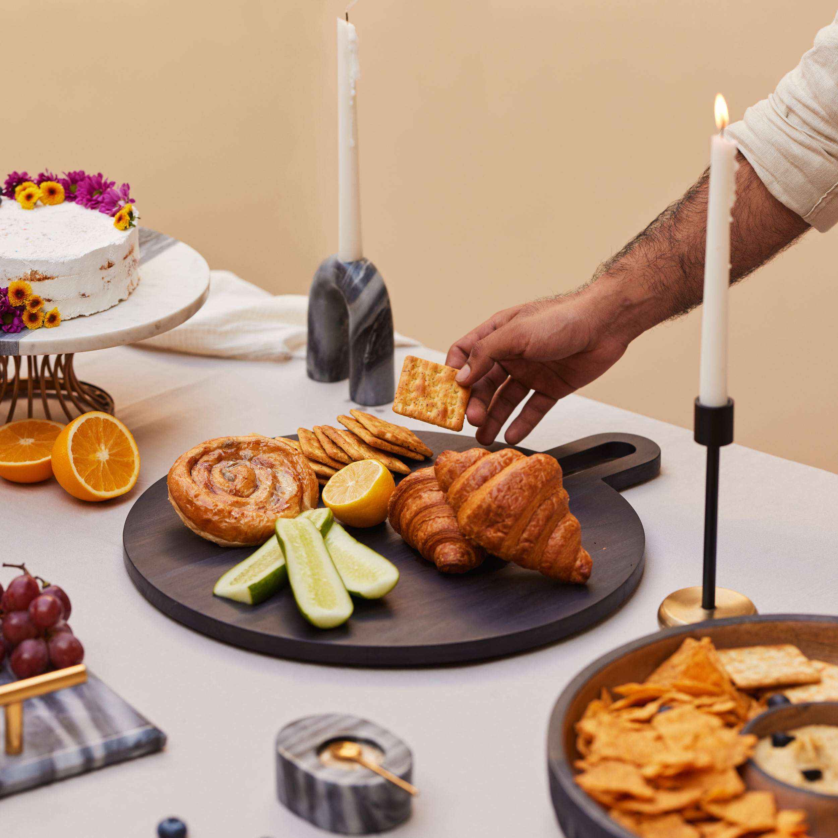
The breadth of the cinnamon roll pastry at 240,488 is about 12 cm.
The z-distance from the camera to the white cloth napkin at 244,323 is 176 cm.
Measured end to end, the black candlestick holder at 708,592 is approximately 16 cm.
The picture puts the black candlestick holder at 708,592 at a depth of 111 cm.
